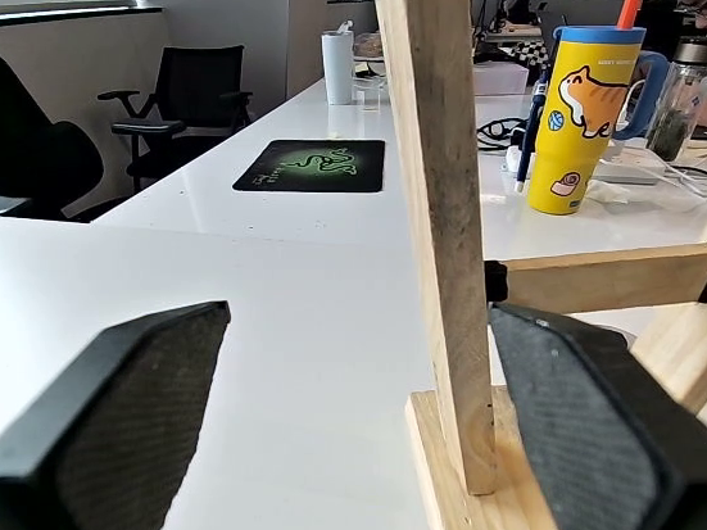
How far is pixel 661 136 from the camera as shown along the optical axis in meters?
0.67

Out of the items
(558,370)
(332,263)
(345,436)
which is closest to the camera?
(558,370)

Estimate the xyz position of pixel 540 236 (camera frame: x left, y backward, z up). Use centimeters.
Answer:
(-23.1, -48.2, 3.4)

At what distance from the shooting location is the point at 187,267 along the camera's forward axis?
1.454 feet

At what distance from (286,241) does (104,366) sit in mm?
433

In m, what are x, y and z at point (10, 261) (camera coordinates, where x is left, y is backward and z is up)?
(0.404, -0.460, 0.004)

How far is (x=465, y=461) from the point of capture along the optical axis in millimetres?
183

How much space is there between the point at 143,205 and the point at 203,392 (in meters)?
0.60

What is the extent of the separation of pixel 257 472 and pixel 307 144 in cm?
72.4

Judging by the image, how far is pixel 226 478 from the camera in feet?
0.77

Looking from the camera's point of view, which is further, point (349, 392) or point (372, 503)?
point (349, 392)

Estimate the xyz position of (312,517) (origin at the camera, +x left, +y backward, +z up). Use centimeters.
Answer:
(2.3, -21.3, -14.3)

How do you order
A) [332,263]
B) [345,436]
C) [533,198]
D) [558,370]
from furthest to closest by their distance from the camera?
[533,198], [332,263], [345,436], [558,370]

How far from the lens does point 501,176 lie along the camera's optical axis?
66.0 centimetres

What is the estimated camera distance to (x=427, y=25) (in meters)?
0.10

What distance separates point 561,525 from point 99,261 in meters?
0.52

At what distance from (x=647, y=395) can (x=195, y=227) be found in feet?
1.79

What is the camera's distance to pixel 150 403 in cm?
6.5

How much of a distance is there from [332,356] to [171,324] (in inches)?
10.02

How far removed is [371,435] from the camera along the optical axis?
0.26 metres

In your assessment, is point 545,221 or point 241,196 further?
point 241,196

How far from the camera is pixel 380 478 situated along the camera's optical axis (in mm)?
230

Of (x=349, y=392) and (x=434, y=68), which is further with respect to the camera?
(x=349, y=392)
